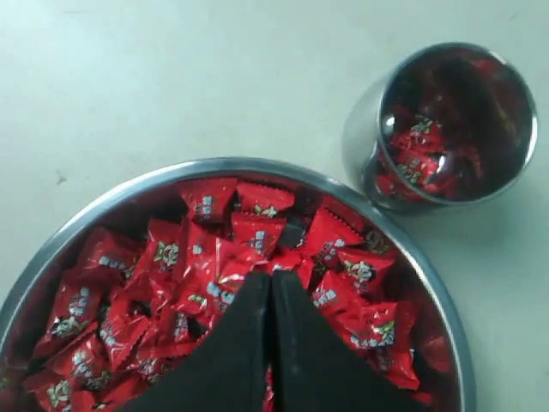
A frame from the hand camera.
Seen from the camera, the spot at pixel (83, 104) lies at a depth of 24.7 centimeters.
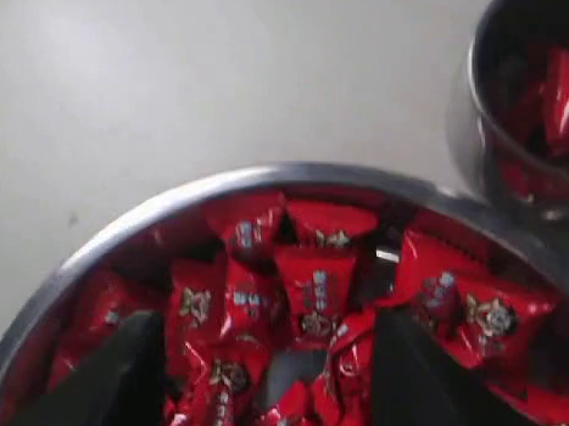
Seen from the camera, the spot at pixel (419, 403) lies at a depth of 9.0 centimeters.
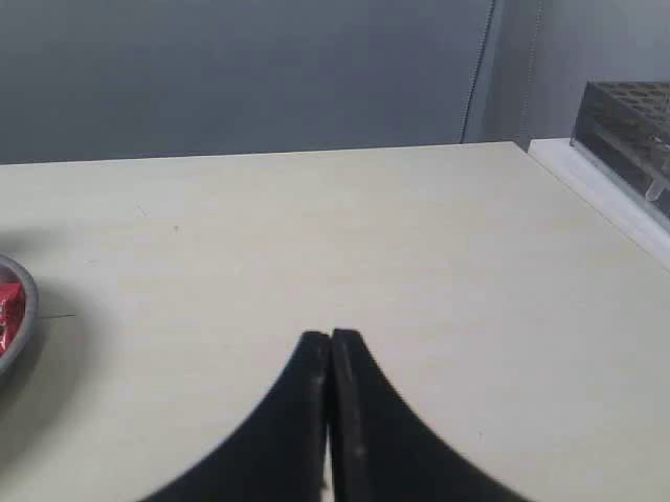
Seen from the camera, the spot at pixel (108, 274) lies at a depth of 45.3 centimeters.
